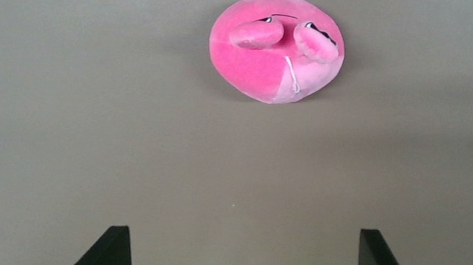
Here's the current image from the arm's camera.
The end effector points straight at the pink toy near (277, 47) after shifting 19 mm to the right and 107 mm up.
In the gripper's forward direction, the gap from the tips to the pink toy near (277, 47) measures 316 mm.
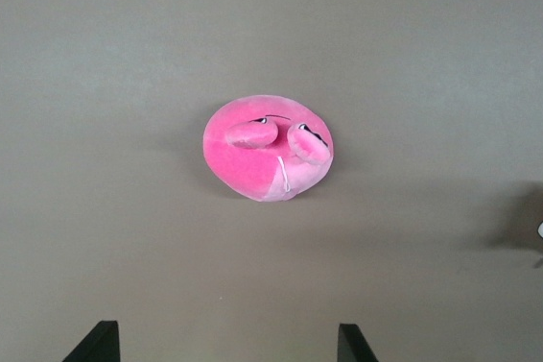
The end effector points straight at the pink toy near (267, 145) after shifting 28 mm to the right and 111 mm up.
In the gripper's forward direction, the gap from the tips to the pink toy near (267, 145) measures 309 mm.
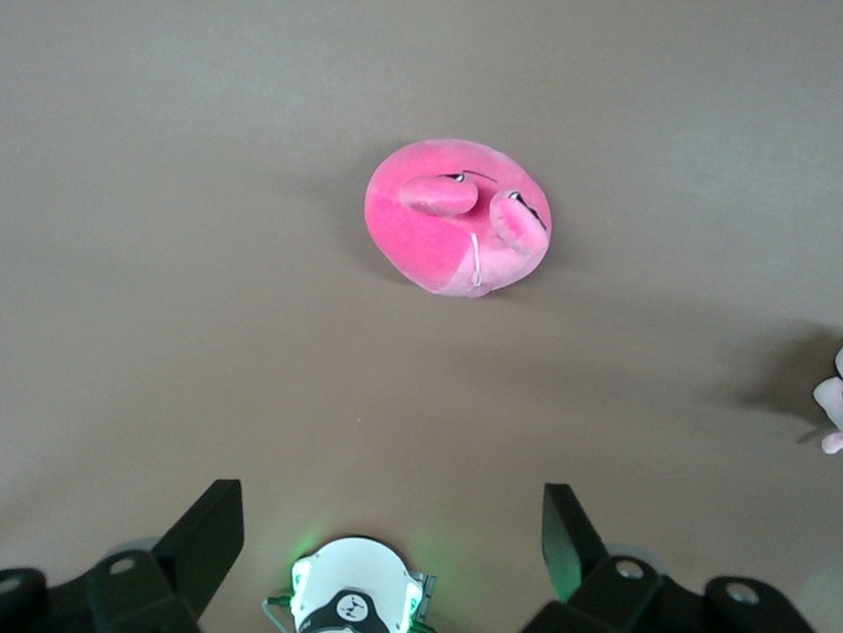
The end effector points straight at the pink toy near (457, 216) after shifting 37 mm to the right and 127 mm up.
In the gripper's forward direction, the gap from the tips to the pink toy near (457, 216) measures 280 mm.
